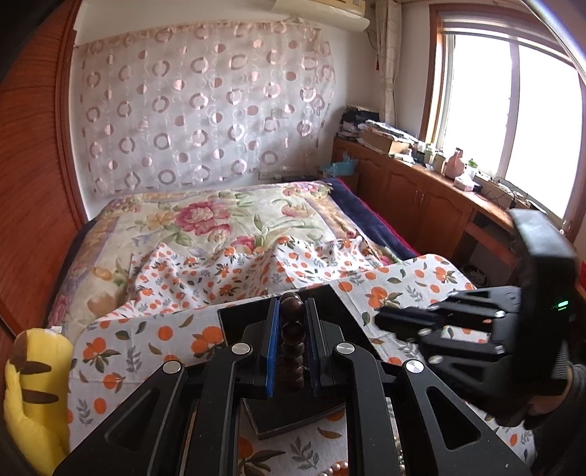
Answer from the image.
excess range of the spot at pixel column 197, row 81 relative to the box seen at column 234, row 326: 42.4 in.
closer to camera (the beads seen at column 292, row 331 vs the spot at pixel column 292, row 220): The beads seen at column 292, row 331.
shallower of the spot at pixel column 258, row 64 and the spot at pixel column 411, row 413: The spot at pixel column 411, row 413.
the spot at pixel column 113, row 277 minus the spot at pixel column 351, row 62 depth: -39.4 in.
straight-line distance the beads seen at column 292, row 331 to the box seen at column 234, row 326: 4.8 in.
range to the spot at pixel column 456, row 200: 41.6 in.
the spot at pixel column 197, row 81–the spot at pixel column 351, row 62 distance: 56.6 in.
